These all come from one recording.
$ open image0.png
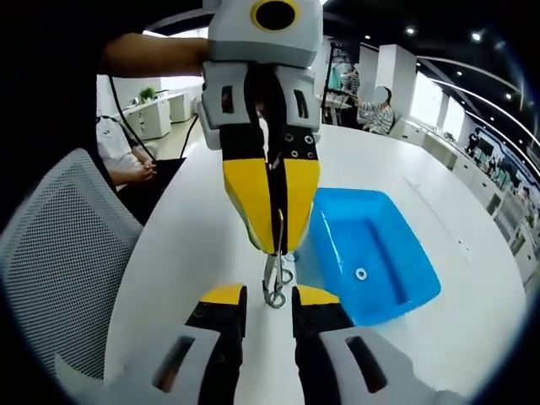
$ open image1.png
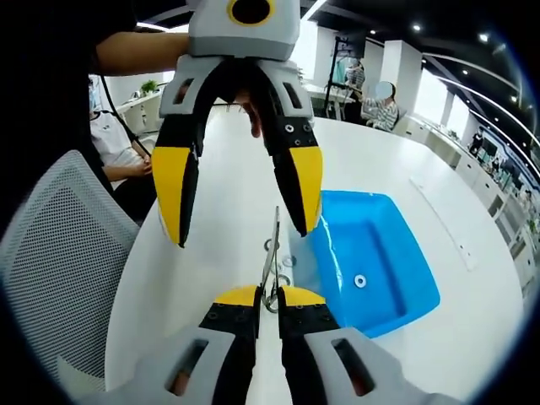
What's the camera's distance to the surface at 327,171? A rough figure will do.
roughly 35cm

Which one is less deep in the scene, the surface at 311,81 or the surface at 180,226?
the surface at 180,226

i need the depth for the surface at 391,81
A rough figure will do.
roughly 246cm

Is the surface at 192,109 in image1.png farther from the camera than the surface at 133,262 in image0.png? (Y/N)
N

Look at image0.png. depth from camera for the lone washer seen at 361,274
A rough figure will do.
roughly 18cm

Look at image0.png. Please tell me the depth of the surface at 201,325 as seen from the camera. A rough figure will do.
roughly 6cm

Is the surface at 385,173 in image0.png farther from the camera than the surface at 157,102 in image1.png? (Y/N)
N

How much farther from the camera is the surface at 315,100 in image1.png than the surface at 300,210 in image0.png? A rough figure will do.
210cm

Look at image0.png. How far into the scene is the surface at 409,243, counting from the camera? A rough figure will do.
roughly 17cm

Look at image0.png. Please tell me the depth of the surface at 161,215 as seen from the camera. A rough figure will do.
roughly 23cm

